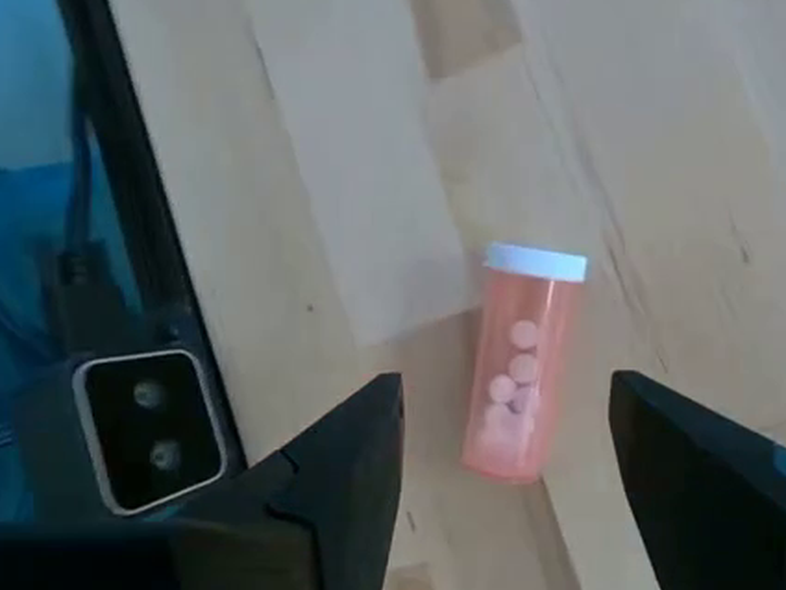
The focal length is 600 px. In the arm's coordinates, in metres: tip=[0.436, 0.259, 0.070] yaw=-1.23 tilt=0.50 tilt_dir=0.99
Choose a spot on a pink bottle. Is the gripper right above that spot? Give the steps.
Pink bottle: at (516, 370)
Going straight down, the gripper lands at: (569, 366)
Gap right in the image ≈ -0.015 m
Gap up in the image ≈ -0.001 m
Image right, in the arm's axes = (cos(yaw), sin(yaw)) = (cos(-1.23), sin(-1.23)) = (0.334, -0.942)
Image up, in the arm's axes = (-sin(yaw), cos(yaw)) = (0.942, 0.334)
Move = gap right × image right + gap up × image up = -0.015 × (0.334, -0.942) + (-0.001) × (0.942, 0.334) = (-0.006, 0.014) m
Target = tip + move = (0.436, 0.259) + (-0.006, 0.014) = (0.430, 0.273) m
Length of the move = √((-0.006)² + 0.014²) = 0.015 m
Lined up (within 0.02 m)? 0.015 < 0.02, so yes
